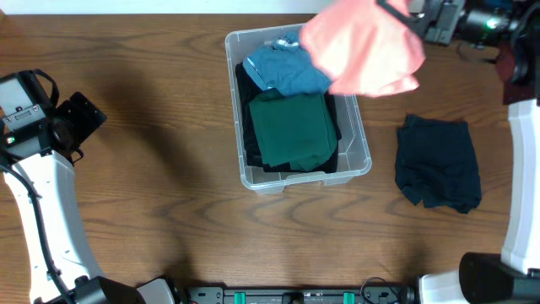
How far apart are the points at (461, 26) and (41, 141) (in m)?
0.527
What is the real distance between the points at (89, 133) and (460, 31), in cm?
58.7
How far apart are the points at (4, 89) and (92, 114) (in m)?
0.173
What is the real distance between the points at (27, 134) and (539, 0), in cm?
60.9
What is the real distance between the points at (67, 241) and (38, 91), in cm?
25.1
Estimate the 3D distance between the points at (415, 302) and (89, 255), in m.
0.551
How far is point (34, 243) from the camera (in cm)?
41.7
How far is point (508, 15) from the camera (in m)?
0.444
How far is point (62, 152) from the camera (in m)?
0.498
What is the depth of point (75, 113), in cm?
65.3
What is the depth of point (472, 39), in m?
0.466
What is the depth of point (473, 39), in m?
0.465
